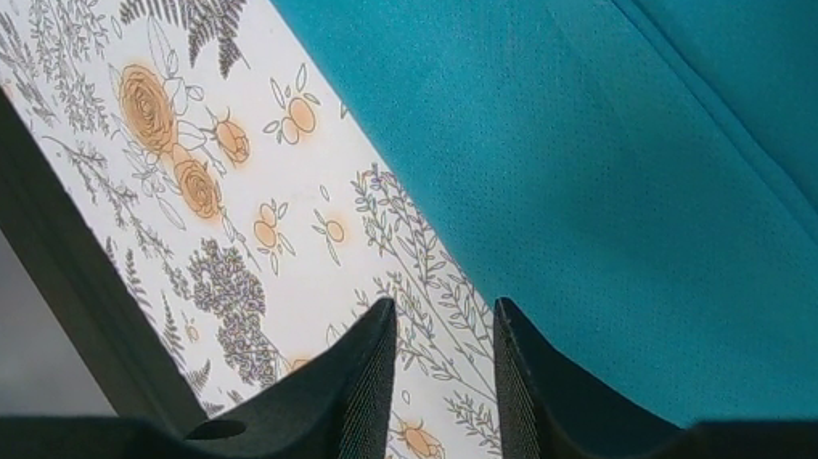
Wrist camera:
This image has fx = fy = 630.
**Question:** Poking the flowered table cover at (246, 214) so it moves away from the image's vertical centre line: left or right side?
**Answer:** Right

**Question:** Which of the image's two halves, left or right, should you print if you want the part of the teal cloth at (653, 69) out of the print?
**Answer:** Left

